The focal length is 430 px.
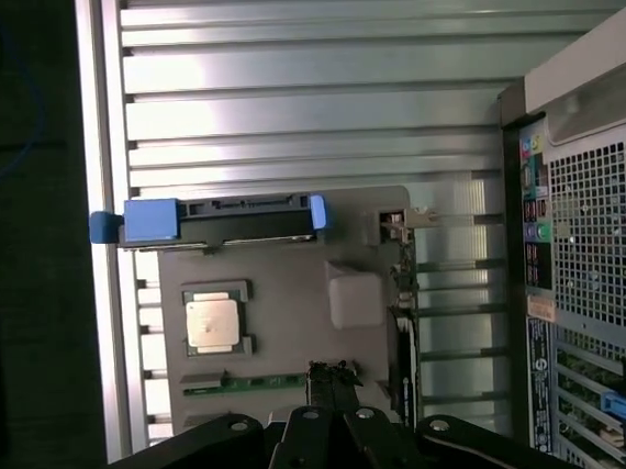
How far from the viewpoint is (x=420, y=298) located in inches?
15.11

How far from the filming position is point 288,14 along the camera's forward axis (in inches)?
14.90

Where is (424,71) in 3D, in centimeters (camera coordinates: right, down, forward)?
(9.8, -14.2, 38.3)

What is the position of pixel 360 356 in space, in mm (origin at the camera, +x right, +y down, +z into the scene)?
(42, 107, 375)

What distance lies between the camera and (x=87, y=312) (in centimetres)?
118.9

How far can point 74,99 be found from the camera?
1199 mm

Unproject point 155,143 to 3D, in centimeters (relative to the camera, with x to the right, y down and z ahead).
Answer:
(-13.7, -7.9, 37.6)

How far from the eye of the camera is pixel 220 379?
349mm

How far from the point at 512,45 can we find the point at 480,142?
90 mm

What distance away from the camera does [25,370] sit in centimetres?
118.4

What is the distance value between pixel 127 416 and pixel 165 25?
0.344 metres

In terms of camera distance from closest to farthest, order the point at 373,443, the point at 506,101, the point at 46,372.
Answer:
the point at 373,443 → the point at 506,101 → the point at 46,372

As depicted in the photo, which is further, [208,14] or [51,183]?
[51,183]

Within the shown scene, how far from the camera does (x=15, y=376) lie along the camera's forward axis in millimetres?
1183

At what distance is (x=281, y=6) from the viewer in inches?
14.89

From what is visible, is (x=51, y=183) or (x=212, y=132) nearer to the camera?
(x=212, y=132)

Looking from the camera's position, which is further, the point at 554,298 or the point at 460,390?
the point at 460,390

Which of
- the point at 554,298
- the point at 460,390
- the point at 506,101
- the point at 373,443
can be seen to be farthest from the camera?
the point at 460,390

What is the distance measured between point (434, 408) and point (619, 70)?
0.292m

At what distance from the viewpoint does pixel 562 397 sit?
35.4cm

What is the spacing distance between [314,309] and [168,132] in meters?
0.198

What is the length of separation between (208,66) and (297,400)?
299 mm

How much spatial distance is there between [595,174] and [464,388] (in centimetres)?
21.2
